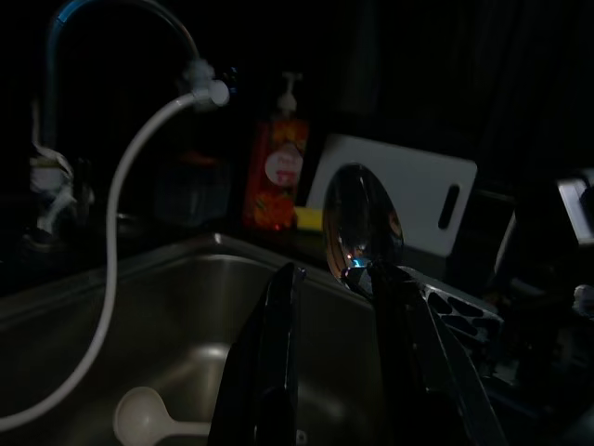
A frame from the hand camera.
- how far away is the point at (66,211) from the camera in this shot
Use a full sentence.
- The point at (66,211) lies at roughly 37.8 centimetres from the camera.
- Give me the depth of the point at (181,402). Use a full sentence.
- In this image, the depth of the point at (181,402) is roughly 50.5 centimetres.
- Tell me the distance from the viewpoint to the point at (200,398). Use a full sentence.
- In this image, the depth of the point at (200,398) is roughly 52.2 centimetres.
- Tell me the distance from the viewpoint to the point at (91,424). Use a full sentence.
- The camera depth at the point at (91,424) is 42.7 centimetres.
